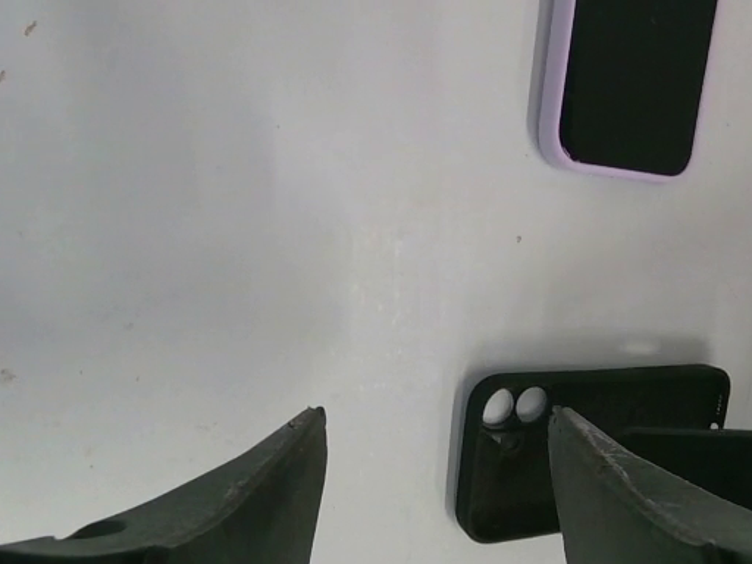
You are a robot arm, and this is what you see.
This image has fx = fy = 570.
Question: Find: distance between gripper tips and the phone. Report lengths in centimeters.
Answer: about 16.5 centimeters

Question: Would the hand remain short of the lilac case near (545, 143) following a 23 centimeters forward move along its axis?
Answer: no

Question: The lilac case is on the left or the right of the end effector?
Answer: right

